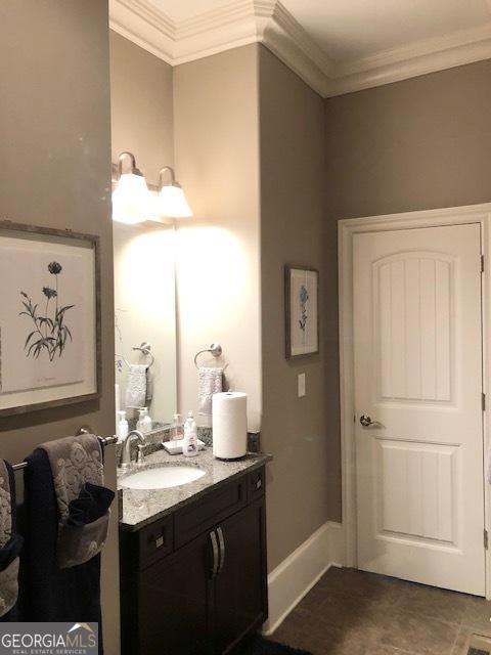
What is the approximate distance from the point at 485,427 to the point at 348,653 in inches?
51.4

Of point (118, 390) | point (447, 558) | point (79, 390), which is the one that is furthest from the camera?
point (447, 558)

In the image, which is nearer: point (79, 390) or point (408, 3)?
point (79, 390)

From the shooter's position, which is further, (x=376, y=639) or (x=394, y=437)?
(x=394, y=437)

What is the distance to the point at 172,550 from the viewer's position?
6.37 ft

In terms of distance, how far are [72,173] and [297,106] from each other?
1.71m

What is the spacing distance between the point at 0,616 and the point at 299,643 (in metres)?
1.69

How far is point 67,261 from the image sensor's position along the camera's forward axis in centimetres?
158

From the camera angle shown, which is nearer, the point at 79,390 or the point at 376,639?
the point at 79,390

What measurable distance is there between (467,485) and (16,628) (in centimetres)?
237

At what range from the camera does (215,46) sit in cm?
265

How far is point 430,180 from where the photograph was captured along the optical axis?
9.71ft

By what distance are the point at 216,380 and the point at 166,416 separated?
1.14 feet

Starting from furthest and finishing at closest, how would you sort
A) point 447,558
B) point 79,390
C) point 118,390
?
point 447,558
point 118,390
point 79,390

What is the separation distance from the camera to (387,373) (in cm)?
311

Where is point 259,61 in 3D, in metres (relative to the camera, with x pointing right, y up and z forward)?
(0.07, 1.25, 2.57)

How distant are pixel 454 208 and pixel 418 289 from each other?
1.52 ft

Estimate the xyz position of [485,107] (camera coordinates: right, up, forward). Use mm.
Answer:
(1244, 1138, 2818)

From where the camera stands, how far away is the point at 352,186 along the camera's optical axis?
318cm

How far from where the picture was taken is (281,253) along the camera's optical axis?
2.76 m

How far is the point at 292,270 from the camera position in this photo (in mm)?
2818

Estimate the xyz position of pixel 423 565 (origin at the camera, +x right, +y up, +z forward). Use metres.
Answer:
(0.99, -1.32, 3.03)

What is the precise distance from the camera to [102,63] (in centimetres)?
171
